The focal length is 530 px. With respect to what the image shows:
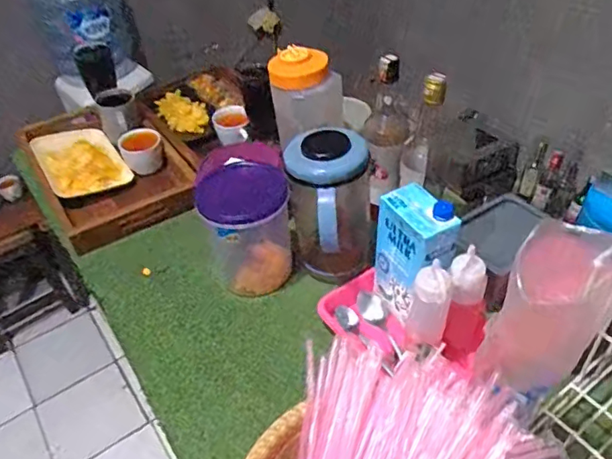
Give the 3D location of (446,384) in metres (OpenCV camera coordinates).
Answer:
(0.142, 0.157, 0.538)

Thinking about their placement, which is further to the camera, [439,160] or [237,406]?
[439,160]

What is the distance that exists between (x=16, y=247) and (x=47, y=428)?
689 millimetres

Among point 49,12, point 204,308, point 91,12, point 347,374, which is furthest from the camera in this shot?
point 91,12

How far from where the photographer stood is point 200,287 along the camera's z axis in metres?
0.872

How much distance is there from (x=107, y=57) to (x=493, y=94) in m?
1.394

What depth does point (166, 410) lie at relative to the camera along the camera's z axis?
2.327 ft

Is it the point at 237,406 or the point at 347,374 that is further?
the point at 237,406

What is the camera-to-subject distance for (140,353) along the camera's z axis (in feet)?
2.524

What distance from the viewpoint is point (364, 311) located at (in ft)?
2.547

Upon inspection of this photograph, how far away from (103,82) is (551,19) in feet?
4.769

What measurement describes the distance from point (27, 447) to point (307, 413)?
5.067 feet

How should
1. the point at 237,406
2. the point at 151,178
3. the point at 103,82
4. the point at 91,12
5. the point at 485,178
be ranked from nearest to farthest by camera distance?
the point at 237,406, the point at 151,178, the point at 103,82, the point at 91,12, the point at 485,178

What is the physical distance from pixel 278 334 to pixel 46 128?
728 millimetres

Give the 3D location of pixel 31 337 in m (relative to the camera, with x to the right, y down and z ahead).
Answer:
(-1.073, 0.423, 2.074)

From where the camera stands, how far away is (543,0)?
1767mm

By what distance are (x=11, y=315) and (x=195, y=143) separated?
135.5 centimetres

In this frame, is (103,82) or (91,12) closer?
(103,82)

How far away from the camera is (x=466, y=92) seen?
1.993 m

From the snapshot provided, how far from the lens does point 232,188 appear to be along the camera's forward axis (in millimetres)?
787

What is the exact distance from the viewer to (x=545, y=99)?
75.35 inches

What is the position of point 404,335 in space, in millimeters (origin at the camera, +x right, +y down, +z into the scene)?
(141, 152, 760)

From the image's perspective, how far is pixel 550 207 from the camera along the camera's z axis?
6.574 feet
